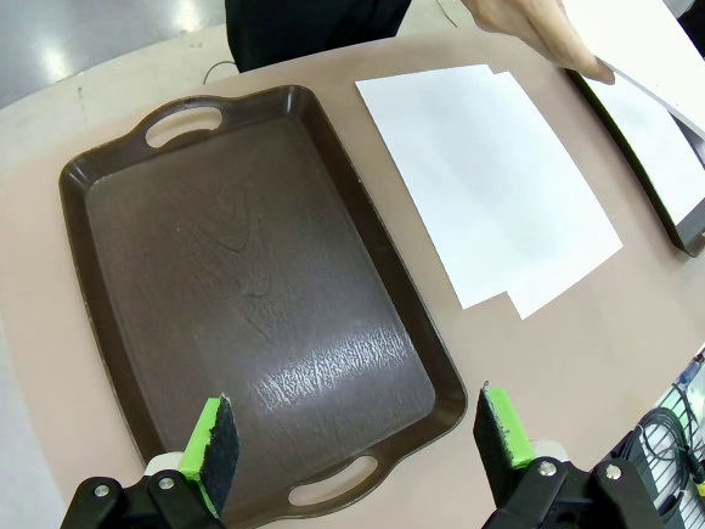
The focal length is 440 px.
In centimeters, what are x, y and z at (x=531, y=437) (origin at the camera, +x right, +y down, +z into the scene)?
(19.0, 18.2, 41.5)

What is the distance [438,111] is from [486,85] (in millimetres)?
102

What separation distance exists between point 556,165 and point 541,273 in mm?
160

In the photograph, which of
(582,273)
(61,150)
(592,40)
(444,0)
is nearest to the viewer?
(592,40)

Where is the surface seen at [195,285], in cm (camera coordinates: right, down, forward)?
(-14.6, 1.9, 39.0)

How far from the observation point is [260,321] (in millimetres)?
393

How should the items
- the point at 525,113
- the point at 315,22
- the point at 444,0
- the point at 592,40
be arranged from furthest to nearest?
the point at 444,0 > the point at 315,22 > the point at 525,113 > the point at 592,40

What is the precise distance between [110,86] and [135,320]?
1.436 metres

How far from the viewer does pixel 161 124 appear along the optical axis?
42.0 centimetres

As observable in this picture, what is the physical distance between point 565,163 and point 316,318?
395 millimetres

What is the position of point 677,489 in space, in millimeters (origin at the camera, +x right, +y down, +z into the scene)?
(600, 411, 569)

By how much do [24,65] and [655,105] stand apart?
211.1cm

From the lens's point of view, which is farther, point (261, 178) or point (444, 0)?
point (444, 0)

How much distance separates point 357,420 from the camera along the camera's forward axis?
383 millimetres

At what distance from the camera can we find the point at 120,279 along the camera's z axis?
37.7cm

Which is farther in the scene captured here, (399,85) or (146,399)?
(399,85)

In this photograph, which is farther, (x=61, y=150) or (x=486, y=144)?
(x=486, y=144)

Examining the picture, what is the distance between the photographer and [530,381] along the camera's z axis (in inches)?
17.05

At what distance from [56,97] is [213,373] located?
1.579m

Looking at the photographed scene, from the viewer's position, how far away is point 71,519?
70 millimetres

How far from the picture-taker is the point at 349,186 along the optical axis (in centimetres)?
43.7

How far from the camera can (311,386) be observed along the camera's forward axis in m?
0.384

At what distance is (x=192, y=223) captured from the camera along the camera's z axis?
40.7 centimetres
